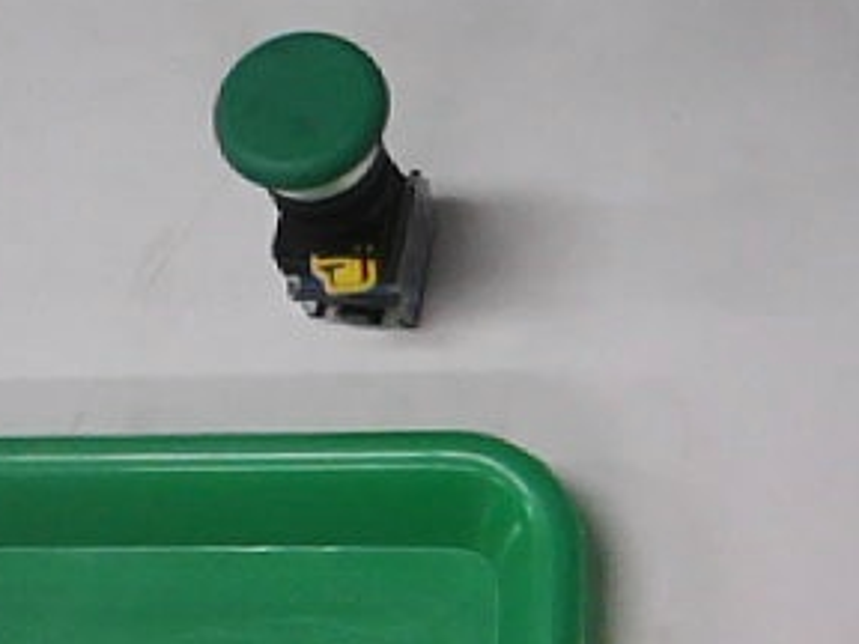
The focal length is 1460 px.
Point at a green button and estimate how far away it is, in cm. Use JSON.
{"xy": [305, 102], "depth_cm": 31.4}
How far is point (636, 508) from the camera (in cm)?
34.9
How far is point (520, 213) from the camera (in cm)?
38.5
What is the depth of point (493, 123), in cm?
39.7
